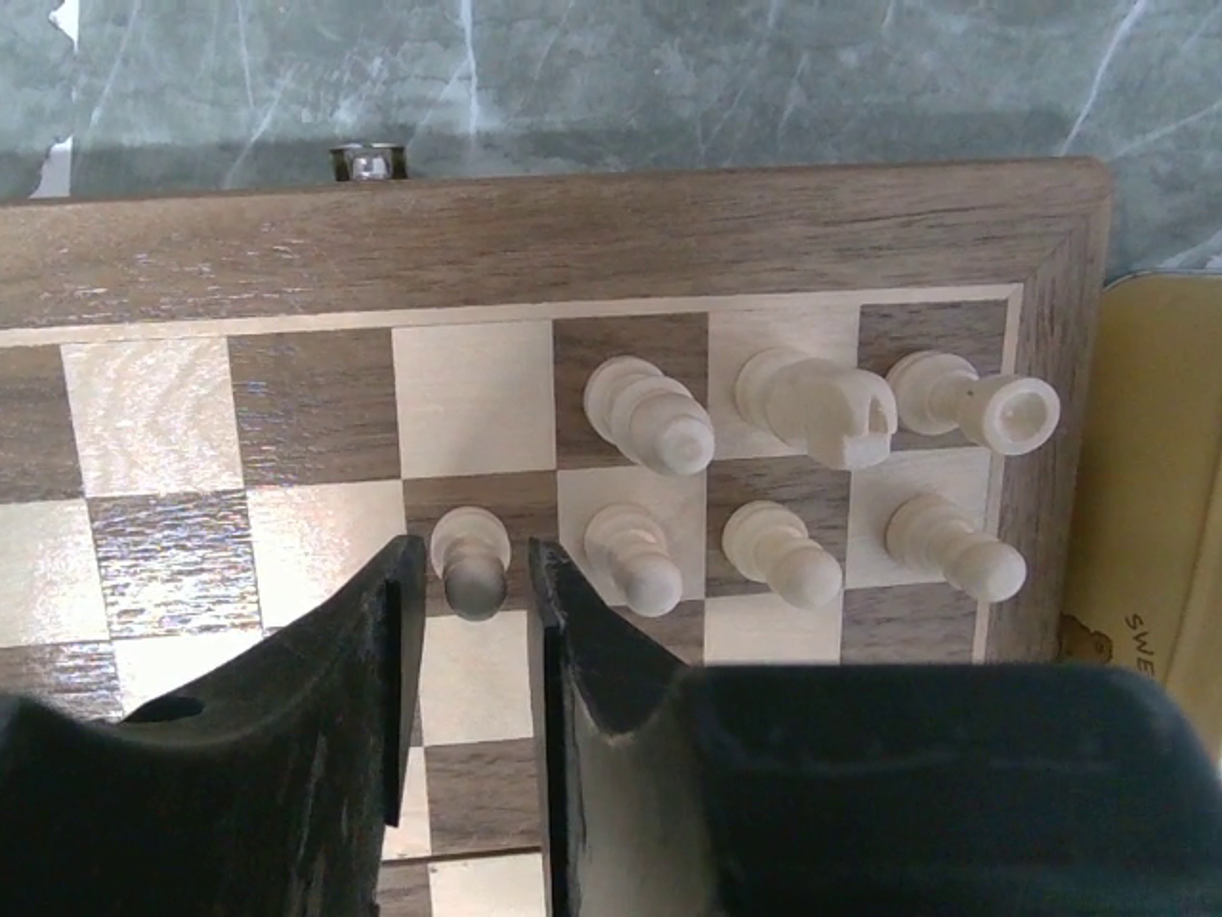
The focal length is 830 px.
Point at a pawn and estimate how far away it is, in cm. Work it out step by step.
Pixel: (934, 539)
Endpoints: (896, 514), (1019, 588)
Span in pixels = sqrt((1019 - 896)^2 + (588 - 514)^2) = 144 px
True span ≈ 2.8 cm
Distance from the camera = focal length * true span / span in pixels = 830 * 2.8 / 144 = 16.1 cm
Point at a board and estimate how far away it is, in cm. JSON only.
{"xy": [125, 476], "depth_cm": 16.0}
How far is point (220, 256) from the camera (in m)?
0.15
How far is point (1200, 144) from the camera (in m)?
0.19
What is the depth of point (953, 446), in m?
0.17
